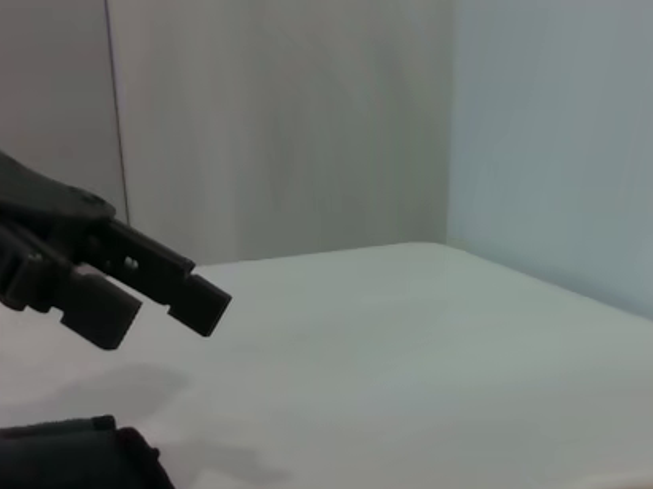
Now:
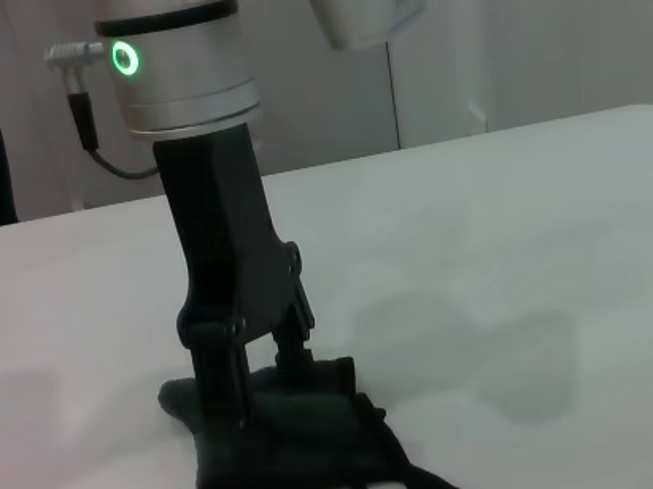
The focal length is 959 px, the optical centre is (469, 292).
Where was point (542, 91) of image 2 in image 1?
hidden
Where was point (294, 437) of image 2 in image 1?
[34, 488]
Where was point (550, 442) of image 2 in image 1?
[362, 485]
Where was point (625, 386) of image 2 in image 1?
[439, 436]
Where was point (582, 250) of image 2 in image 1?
[372, 338]
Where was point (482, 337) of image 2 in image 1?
[269, 407]
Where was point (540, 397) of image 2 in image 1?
[345, 450]
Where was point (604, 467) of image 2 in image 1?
out of view
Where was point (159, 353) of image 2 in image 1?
out of view
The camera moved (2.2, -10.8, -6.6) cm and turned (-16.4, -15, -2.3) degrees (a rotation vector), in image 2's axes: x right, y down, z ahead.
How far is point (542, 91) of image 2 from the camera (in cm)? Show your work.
In image 1: hidden, so can't triangulate
Depth by eye ≈ 129.3 cm
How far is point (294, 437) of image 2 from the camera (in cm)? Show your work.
In image 1: (34, 488)
Lens distortion: small
With the camera's turn undone = (34, 488) rotated by (16.4, 15, 2.3) degrees = (314, 194)
Disparity in y = 194 - 437 = -243 px
Pixels from centre = 194 - 292 = -98 px
Depth = (focal length * move down - pixels from centre * move ahead) / disparity = (959 * (-10.8) - (-98) * (-6.6)) / (-243) = (-10357.2 - 646.8) / (-243) = -11004 / (-243) = 45.3 cm
